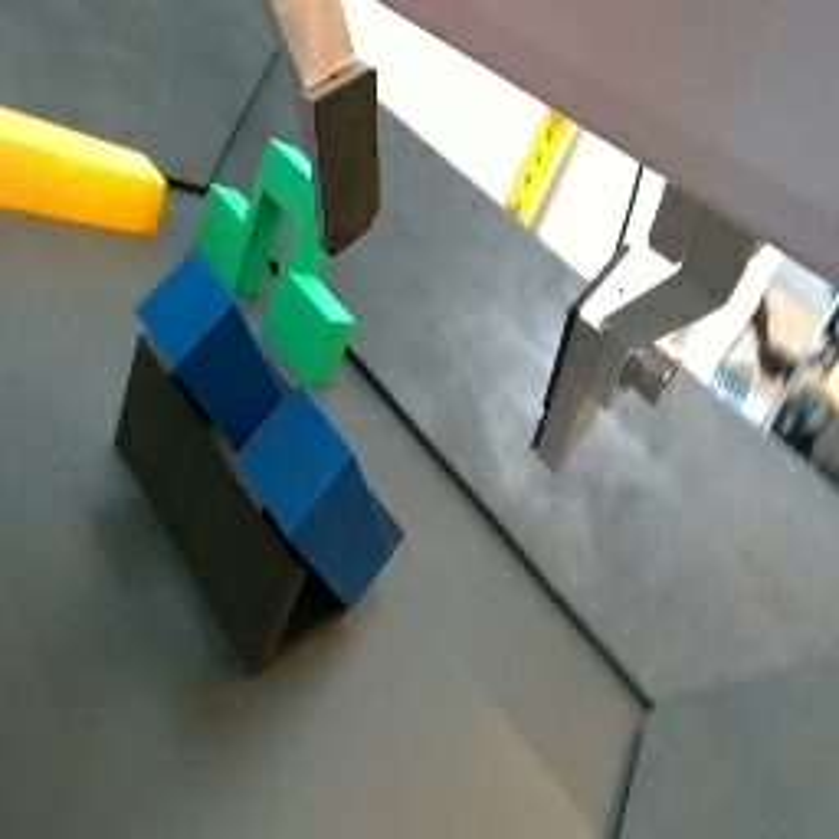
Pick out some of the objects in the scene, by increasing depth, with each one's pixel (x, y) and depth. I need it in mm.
- blue plastic block: [303, 470]; 170 mm
- blue plastic block: [201, 332]; 193 mm
- yellow block: [44, 168]; 339 mm
- green plastic block: [306, 322]; 390 mm
- green plastic block: [237, 234]; 421 mm
- yellow block: [552, 139]; 532 mm

